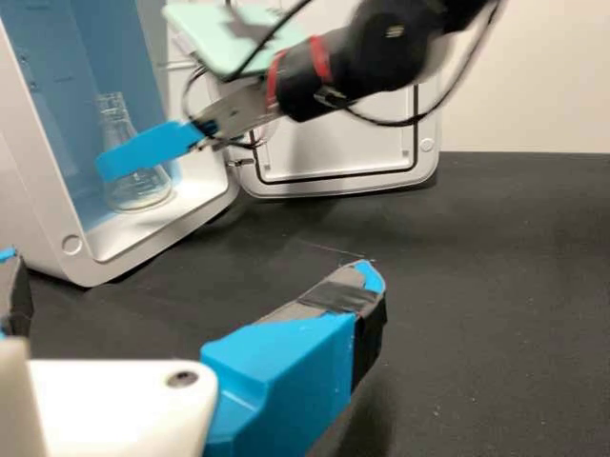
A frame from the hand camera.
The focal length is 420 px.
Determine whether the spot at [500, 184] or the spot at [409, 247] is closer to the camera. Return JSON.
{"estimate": "spot at [409, 247]"}

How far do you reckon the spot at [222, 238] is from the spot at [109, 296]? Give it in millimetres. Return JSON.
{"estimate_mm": 138}

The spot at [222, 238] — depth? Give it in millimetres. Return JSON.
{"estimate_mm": 500}

